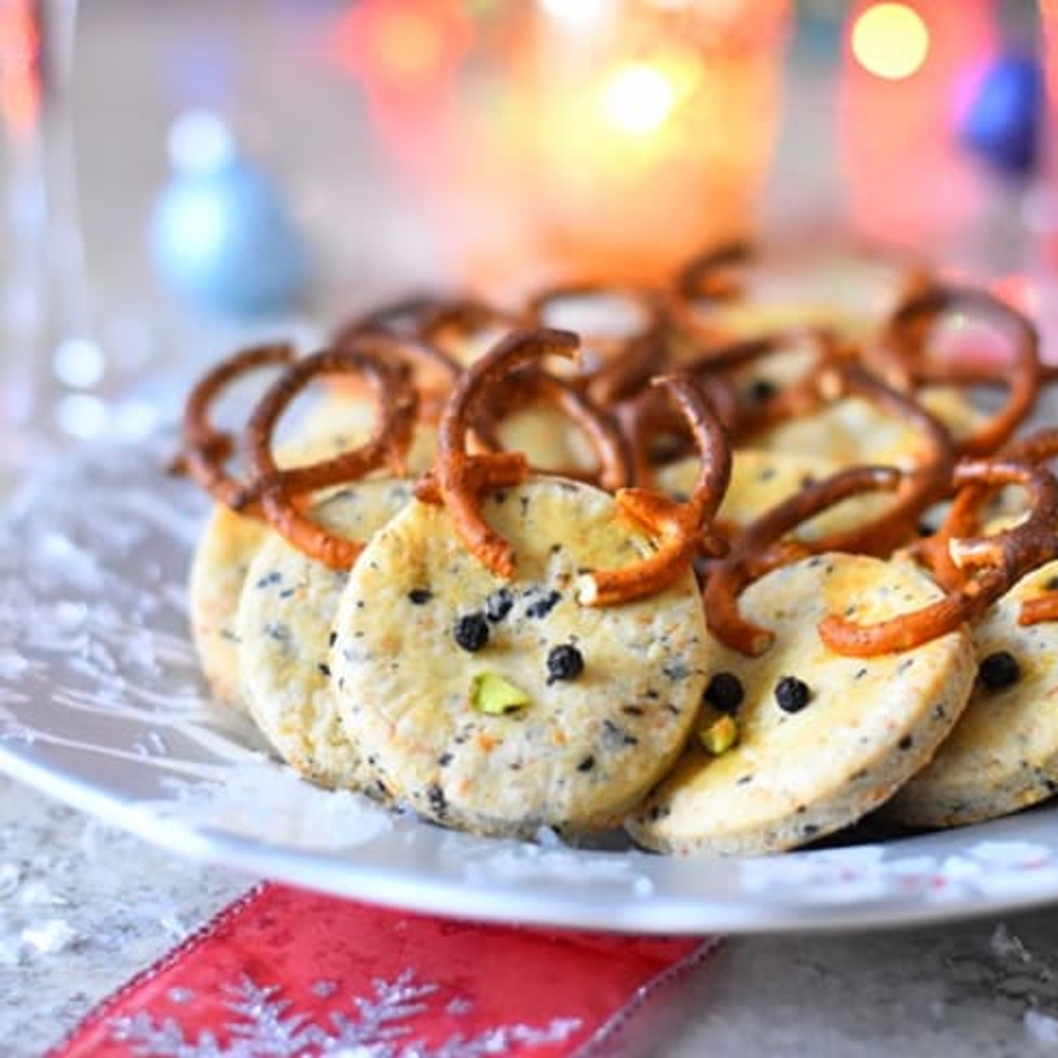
Length of the blue ornament near (x=224, y=228) (longest side)? (in cm) Digits only. -> 4.4
I'm curious how wide the round cracker near (x=560, y=720) is. (in cm) Digits only. -> 4.9
what's the real distance the round cracker near (x=560, y=720) to the blue ornament near (x=224, y=228)
(in cm) Digits only. -> 23.9
